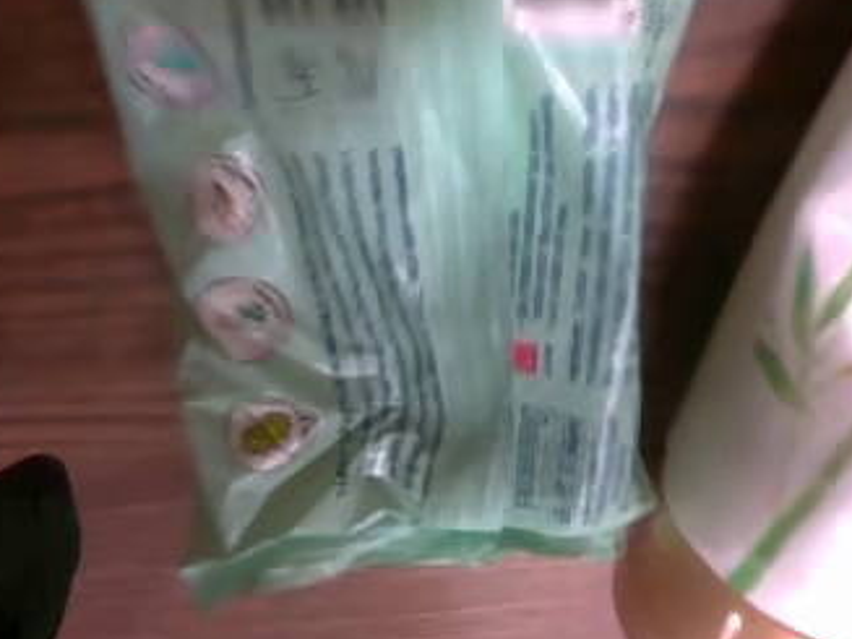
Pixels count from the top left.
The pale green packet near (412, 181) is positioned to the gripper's left.
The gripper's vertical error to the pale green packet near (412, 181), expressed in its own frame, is 0.030 meters up.
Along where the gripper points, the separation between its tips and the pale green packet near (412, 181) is 0.022 meters.
